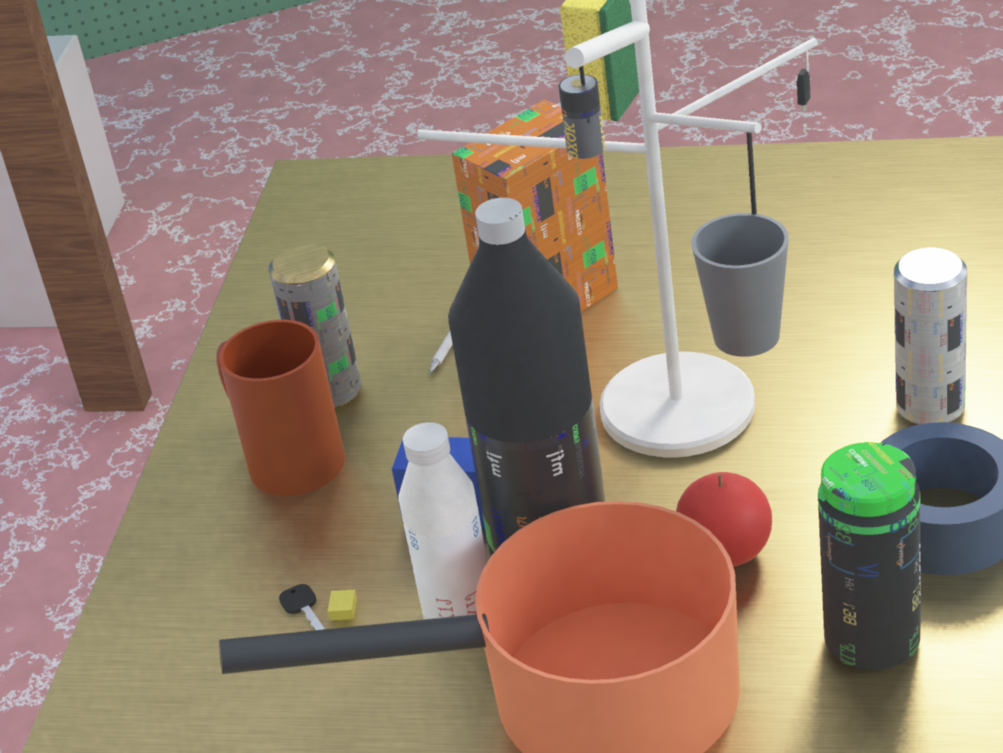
Work out how far the jar at 870,555 is from the camera's viewpoint. Tell me briefly. Answer: Maybe 1.30 metres.
Camera distance of the spot at 576,191? Tell me briefly. Answer: Close to 1.67 metres.
What is the distance between the camera and the key at 301,602? Tell me briefly. Answer: About 1.49 metres.
What's the range from the camera to the can at 930,335? Tell me briefly. Answer: 1.50 metres or so.
Could you figure out which of the bottle at 523,379 and the spot at 142,154 is farther away? Tell me briefly. Answer: The more distant is the spot at 142,154.
I wonder if the spot at 864,542 is further away from the camera than the spot at 333,417. Answer: no
How far away does the spot at 319,474 sit from the point where this was shot? Tell me briefly. Answer: 1.59 metres.
